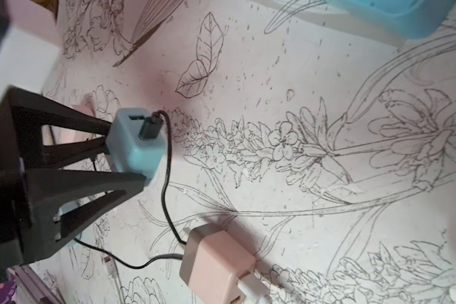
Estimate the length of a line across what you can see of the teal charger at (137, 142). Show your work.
Actual span ≈ 4.5 cm
Edges: (109, 129), (163, 155)
Apparent span = √((163 − 109)² + (155 − 129)²) = 60 px
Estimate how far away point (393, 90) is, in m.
0.141
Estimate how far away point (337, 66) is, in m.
0.159
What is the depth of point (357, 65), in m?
0.152
